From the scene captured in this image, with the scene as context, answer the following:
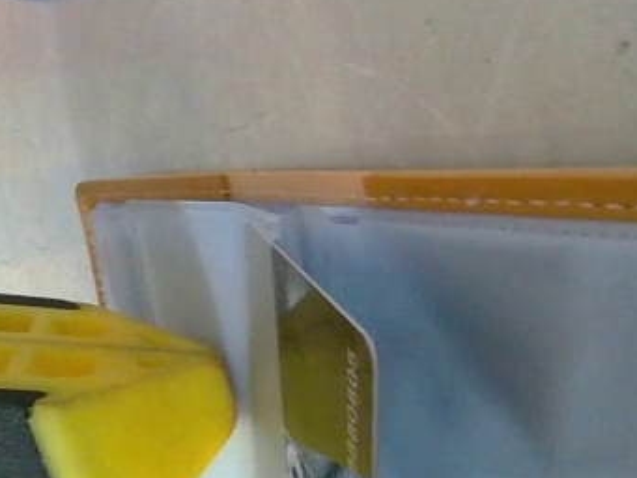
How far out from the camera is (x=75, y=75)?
0.623ft

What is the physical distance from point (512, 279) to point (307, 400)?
0.101ft

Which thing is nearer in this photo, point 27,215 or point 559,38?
point 559,38

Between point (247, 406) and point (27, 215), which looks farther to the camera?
point (27, 215)

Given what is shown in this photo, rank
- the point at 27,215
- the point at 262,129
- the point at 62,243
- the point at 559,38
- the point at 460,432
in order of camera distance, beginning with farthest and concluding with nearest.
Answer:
the point at 27,215, the point at 62,243, the point at 262,129, the point at 460,432, the point at 559,38

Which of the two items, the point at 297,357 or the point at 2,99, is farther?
the point at 2,99

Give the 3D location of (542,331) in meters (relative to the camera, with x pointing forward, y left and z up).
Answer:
(0.090, -0.027, -0.011)

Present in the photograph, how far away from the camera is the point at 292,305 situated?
101mm

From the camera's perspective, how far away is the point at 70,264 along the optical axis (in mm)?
225

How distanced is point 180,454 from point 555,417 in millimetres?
65

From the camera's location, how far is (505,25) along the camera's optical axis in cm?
8.6

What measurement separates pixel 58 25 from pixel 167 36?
5.8cm

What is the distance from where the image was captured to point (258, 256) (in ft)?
0.417

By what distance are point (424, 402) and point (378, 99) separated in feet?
0.146

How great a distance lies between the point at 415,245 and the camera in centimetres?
10.4

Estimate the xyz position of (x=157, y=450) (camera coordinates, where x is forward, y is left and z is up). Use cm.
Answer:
(11.9, 2.7, -3.5)

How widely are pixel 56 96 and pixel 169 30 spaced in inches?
2.74

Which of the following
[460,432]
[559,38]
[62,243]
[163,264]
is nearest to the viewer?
[559,38]

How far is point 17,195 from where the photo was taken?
25.3cm

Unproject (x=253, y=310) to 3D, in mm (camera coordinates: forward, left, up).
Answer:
(134, 12, -13)

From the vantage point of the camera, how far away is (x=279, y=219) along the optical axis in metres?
0.128

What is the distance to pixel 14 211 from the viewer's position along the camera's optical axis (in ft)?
0.859
